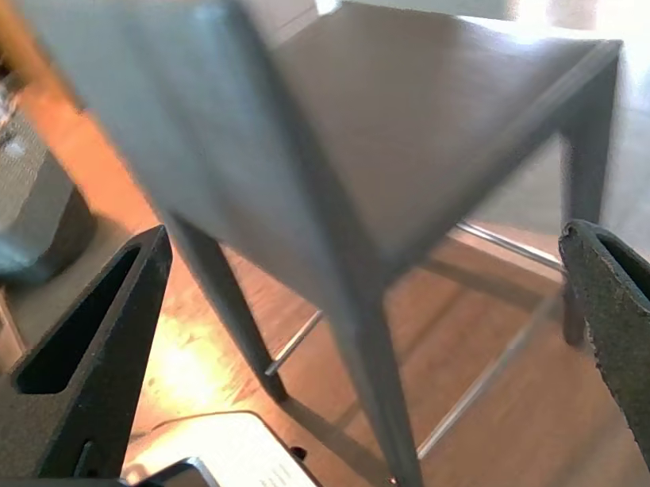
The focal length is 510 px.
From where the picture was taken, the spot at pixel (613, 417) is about 82.0 cm away.
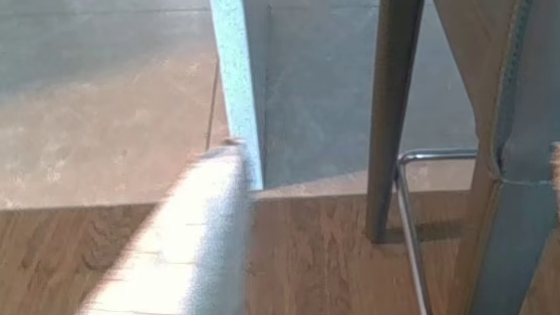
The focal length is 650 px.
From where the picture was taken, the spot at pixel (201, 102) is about 126.9 cm away.
